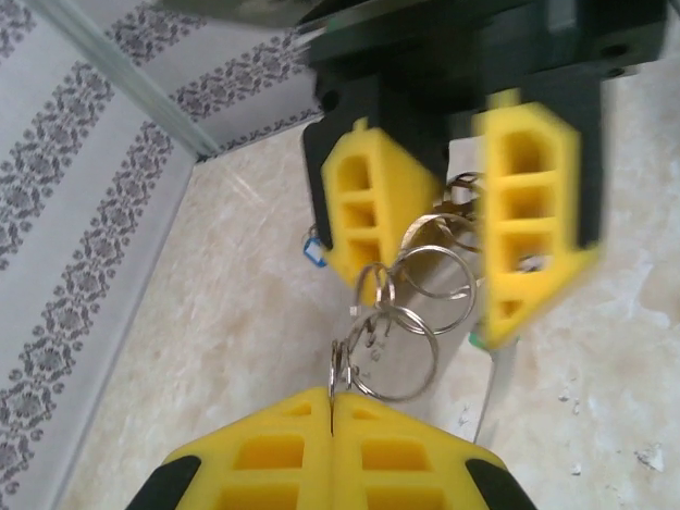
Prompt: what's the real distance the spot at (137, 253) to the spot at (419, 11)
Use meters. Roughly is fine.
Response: about 0.69 meters

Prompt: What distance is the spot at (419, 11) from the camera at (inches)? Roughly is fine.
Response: about 4 inches

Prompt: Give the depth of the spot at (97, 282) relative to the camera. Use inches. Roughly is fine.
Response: about 25 inches

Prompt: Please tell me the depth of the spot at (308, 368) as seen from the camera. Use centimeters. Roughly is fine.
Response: about 42 centimeters

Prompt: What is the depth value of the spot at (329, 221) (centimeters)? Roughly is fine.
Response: about 13 centimeters

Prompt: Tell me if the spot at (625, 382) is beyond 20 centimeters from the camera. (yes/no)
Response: yes

